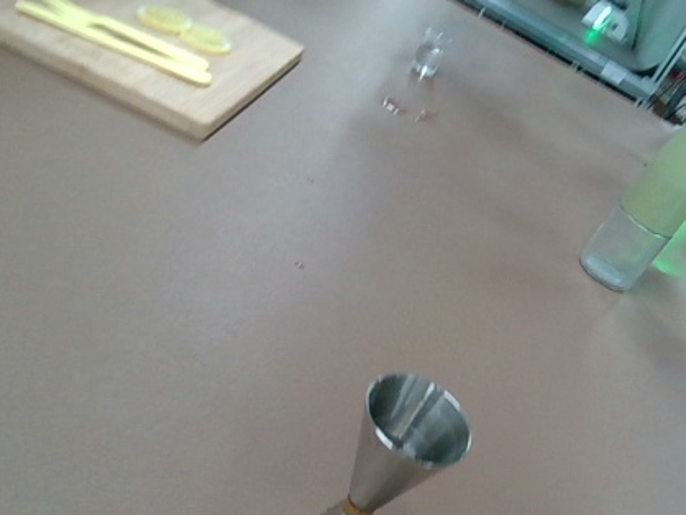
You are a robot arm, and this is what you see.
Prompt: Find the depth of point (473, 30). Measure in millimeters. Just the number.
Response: 1574

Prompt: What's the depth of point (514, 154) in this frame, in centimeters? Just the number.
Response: 94.6

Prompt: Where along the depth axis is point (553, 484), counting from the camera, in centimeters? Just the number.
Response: 42.0

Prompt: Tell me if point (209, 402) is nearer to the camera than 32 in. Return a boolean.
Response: true

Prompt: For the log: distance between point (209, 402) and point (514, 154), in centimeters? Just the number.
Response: 70.7

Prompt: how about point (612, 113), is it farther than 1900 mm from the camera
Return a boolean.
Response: false

